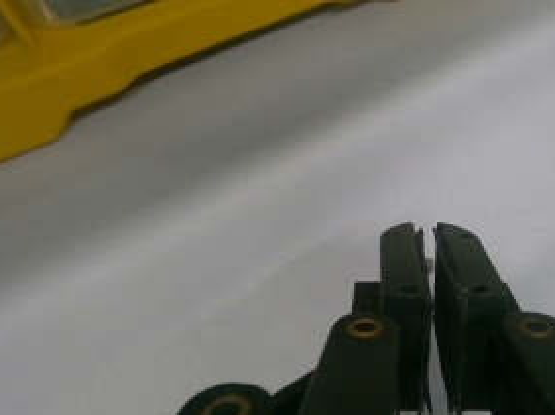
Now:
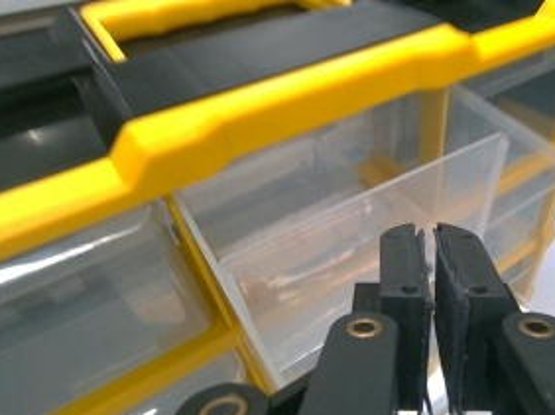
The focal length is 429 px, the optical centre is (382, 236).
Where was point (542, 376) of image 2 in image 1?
on the gripper
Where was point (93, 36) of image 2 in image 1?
out of view
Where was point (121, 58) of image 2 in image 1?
out of view
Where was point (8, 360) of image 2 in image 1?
out of view
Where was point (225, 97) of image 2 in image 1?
out of view
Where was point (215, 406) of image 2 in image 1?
on the gripper
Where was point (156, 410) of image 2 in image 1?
out of view
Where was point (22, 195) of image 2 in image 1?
out of view
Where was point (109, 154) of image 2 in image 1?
out of view
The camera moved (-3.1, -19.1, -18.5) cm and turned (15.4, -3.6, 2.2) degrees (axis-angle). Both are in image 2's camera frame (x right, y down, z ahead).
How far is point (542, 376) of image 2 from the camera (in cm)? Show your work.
Match in image 1: it moves with the camera, so can't triangulate
Depth: about 6.0 cm
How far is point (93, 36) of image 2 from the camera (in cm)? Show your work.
Match in image 1: out of view, so can't triangulate
Depth: about 18.3 cm
